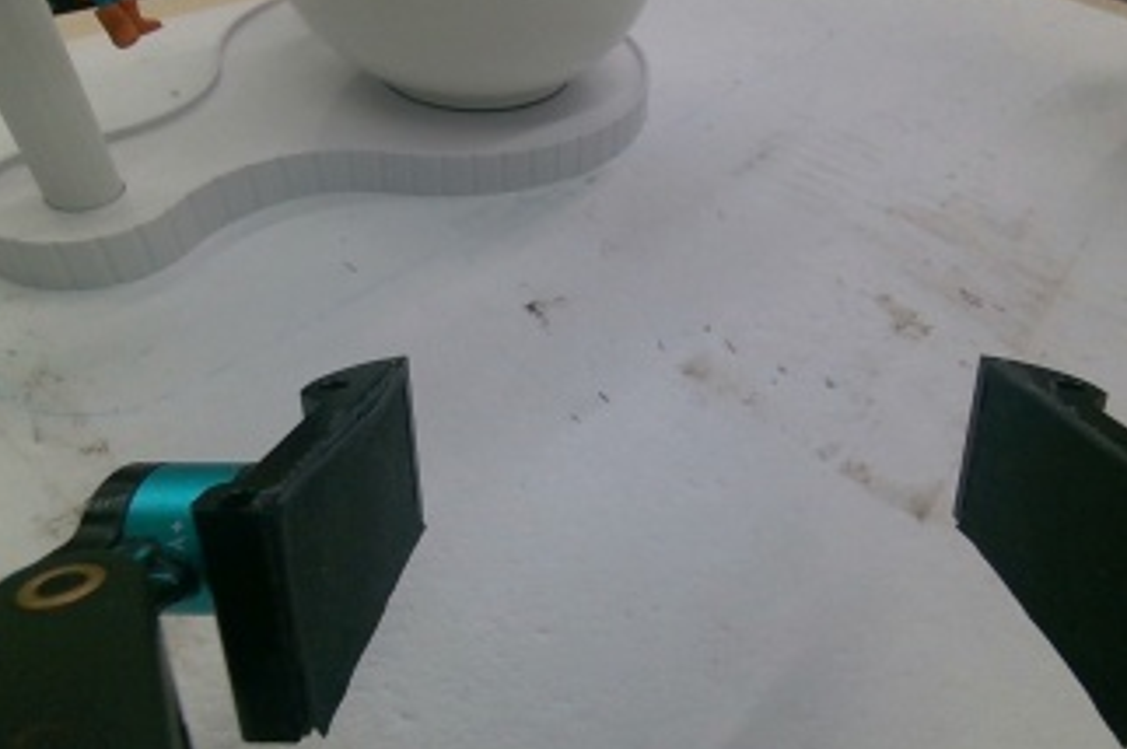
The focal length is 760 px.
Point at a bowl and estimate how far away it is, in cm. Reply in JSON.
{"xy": [467, 29], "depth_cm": 23.4}
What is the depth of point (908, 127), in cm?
35.1
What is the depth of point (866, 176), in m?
0.31
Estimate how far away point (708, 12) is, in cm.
42.2
